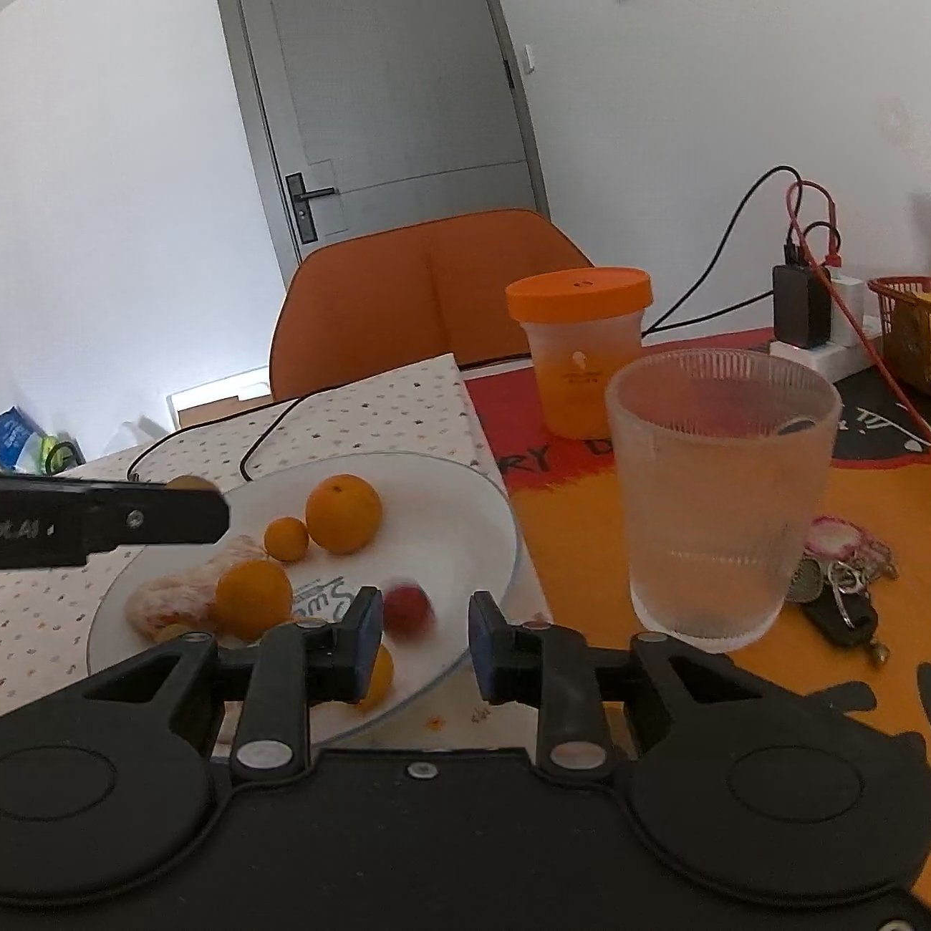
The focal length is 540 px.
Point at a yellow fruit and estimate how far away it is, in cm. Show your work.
Position in the image: (345, 508)
Opposite edges: (319, 545), (367, 481)
Size in the image = √((367 - 319)² + (545 - 481)²) = 80 px
True size ≈ 4.1 cm
Distance = focal length × true size / size in the image = 540 × 4.1 / 80 = 27.7 cm
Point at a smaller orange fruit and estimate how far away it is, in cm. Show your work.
Position in the image: (286, 538)
Opposite edges: (286, 517), (286, 562)
Size in the image = 562 - 517 = 45 px
True size ≈ 2.4 cm
Distance = focal length × true size / size in the image = 540 × 2.4 / 45 = 28.8 cm
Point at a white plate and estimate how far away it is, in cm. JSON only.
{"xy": [449, 535], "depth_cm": 24.8}
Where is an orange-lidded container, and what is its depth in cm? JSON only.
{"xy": [580, 318], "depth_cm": 30.2}
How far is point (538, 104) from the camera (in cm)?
127.7
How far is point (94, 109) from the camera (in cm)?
121.7
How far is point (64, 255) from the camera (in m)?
1.430
